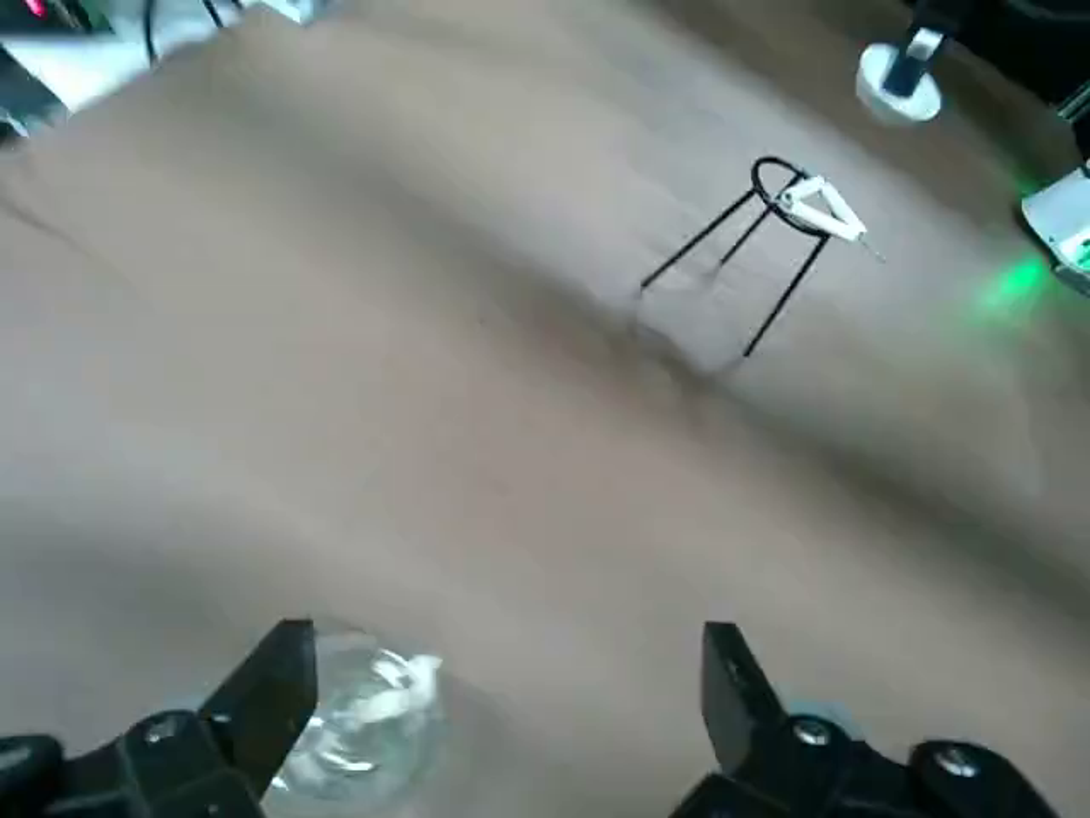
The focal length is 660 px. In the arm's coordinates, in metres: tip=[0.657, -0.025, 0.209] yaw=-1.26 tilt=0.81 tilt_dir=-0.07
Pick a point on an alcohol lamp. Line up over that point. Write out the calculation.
Alcohol lamp: pixel (367, 716)
Going straight down, the gripper lands at: (381, 755)
Error right in the image ≈ -0.010 m
Error up in the image ≈ 0.017 m
Image right, in the arm's axes = (cos(yaw), sin(yaw)) = (cos(-1.26), sin(-1.26)) = (0.306, -0.952)
Image up, in the arm's axes = (-sin(yaw), cos(yaw)) = (0.952, 0.306)
Move = error right × image right + error up × image up = -0.010 × (0.306, -0.952) + 0.017 × (0.952, 0.306) = (0.013, 0.015) m
Goal = tip + move = (0.657, -0.025) + (0.013, 0.015) = (0.670, -0.010) m
Distance to move = √(0.013² + 0.015²) = 0.01985 m
Already lined up (within 0.02 m)? 0.01985 < 0.02, so yes
